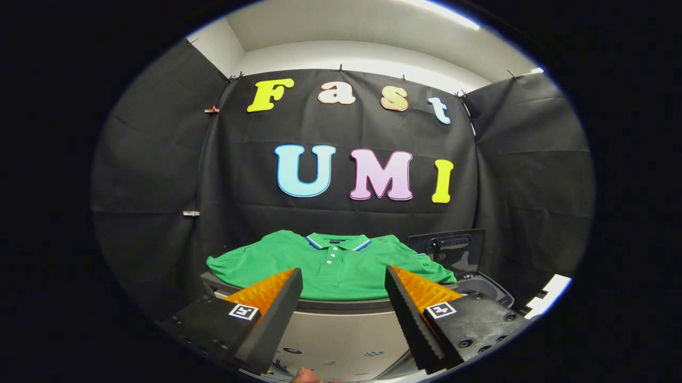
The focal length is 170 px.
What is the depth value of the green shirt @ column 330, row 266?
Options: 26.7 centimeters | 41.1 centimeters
26.7 centimeters
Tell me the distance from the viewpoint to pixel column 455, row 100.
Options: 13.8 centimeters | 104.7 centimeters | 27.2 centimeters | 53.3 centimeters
104.7 centimeters
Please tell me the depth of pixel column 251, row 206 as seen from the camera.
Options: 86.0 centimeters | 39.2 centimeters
86.0 centimeters
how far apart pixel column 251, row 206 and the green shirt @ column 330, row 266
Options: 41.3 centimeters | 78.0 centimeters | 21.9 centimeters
78.0 centimeters
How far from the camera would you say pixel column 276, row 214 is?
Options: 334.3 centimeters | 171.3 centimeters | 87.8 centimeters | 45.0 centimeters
87.8 centimeters
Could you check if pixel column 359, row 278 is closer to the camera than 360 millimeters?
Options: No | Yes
Yes
